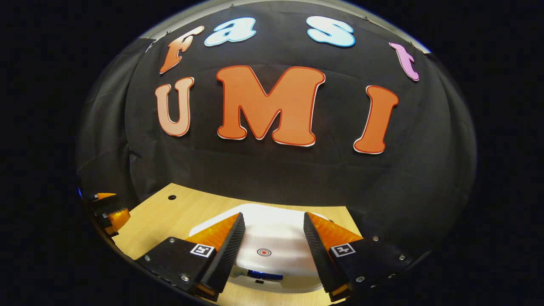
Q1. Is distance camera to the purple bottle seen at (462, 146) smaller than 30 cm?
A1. I can't spot any purple bottle.

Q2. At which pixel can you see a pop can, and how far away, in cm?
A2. No pop can in view, so I can't say.

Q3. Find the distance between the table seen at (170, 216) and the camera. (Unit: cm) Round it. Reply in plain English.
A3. Seen from the camera, the table seen at (170, 216) lies at a depth of 46 cm.

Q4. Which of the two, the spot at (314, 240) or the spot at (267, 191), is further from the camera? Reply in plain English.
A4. Looking at the spot at (314, 240) and the spot at (267, 191), the one further back is the spot at (267, 191).

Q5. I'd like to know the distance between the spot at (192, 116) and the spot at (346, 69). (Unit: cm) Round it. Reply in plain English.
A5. The estimated distance from the spot at (346, 69) to the spot at (192, 116) is 60 cm.

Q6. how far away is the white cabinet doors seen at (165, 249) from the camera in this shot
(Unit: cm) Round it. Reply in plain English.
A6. I can't tell, because I don't see any white cabinet doors.

